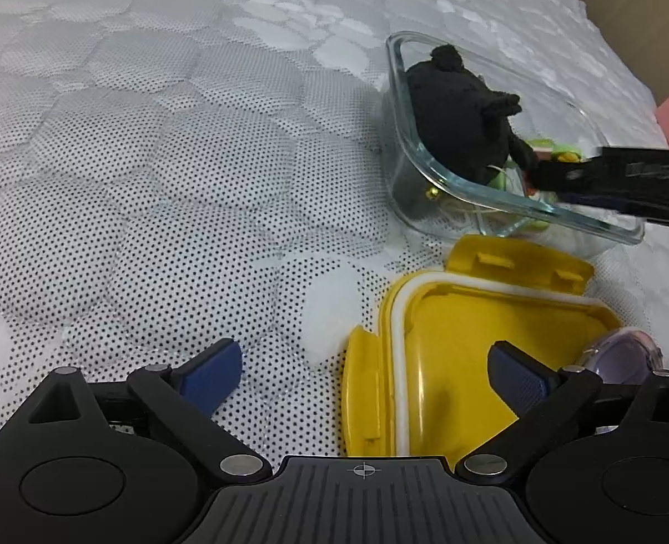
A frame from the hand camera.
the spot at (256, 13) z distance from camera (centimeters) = 27.9
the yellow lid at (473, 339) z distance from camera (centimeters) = 20.1
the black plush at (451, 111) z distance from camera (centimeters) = 19.8
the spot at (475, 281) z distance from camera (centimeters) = 21.1
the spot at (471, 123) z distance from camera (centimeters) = 19.5
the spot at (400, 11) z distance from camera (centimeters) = 36.5
